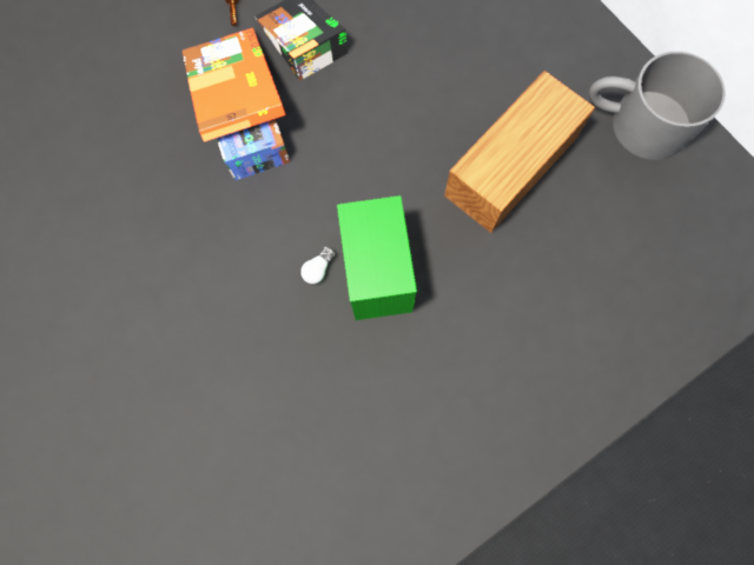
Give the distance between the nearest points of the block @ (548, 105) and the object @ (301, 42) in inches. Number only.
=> 7.1
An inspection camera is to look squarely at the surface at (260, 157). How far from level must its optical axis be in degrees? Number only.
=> 1
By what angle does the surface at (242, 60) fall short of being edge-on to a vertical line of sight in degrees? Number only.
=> 67
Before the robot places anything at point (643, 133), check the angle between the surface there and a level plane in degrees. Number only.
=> 90
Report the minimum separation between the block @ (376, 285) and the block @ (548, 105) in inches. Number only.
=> 2.2
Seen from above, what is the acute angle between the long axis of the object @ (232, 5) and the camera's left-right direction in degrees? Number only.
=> 83
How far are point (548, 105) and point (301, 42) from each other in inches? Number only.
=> 9.8
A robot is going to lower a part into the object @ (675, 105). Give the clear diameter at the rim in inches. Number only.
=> 2.8
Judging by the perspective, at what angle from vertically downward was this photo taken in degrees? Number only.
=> 15
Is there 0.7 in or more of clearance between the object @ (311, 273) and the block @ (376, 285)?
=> No.
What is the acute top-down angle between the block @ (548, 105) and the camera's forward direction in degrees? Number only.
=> 46
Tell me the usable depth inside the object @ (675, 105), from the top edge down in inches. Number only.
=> 2.4
